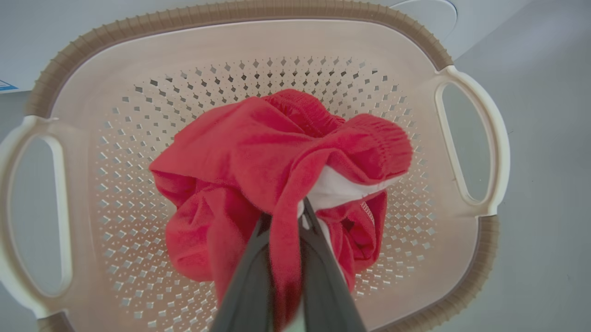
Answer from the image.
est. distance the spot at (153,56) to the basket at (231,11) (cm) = 8.1
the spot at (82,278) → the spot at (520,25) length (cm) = 84.5
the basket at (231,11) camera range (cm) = 17.6
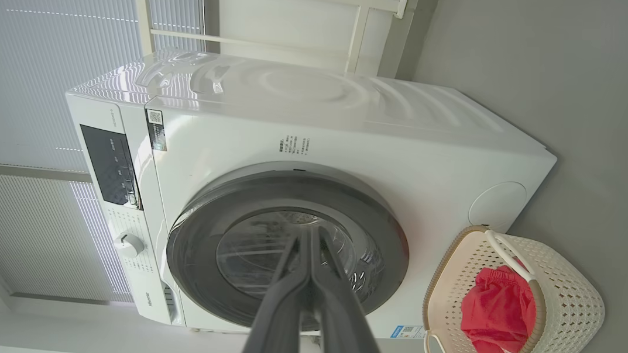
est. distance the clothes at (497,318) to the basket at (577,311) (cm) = 10.6
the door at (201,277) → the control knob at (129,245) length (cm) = 16.2
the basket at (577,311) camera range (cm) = 37.9
